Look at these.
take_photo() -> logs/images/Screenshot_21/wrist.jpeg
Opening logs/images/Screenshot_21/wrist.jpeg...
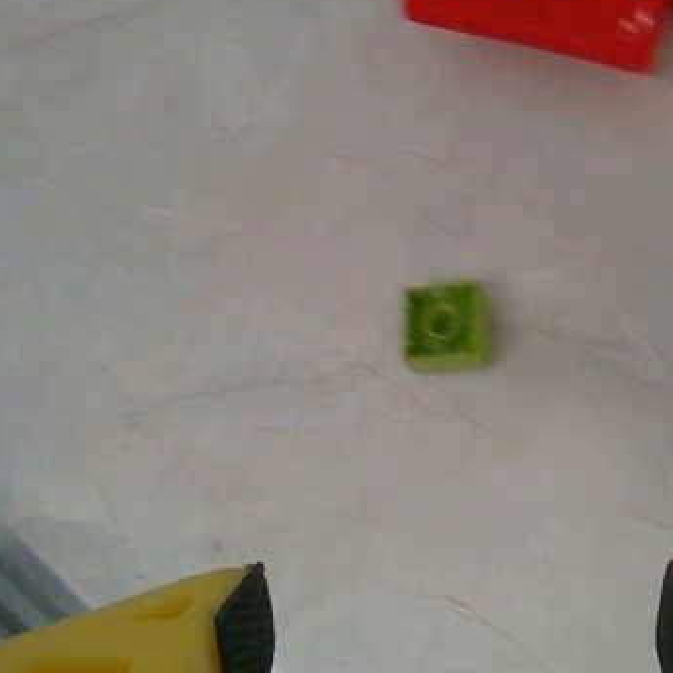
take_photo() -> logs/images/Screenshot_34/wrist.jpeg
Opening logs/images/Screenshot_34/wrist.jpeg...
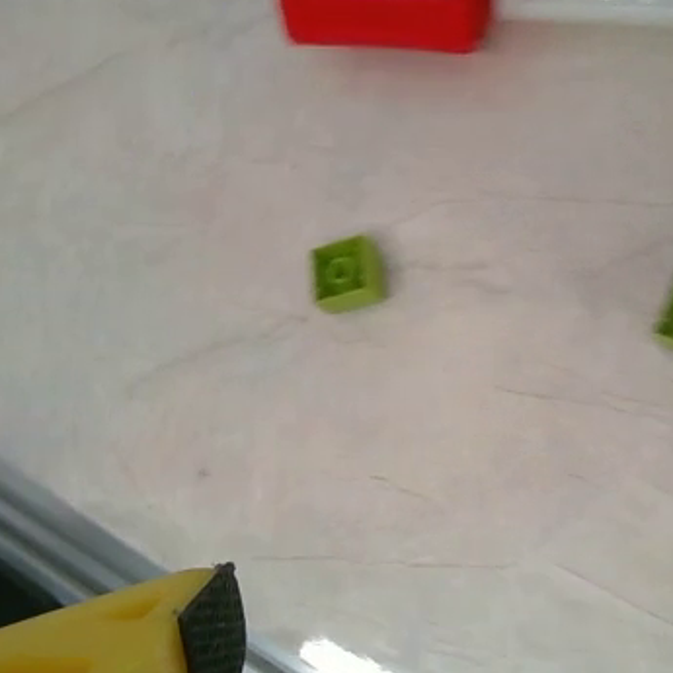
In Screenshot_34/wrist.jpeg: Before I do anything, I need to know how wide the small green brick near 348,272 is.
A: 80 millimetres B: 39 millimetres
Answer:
B
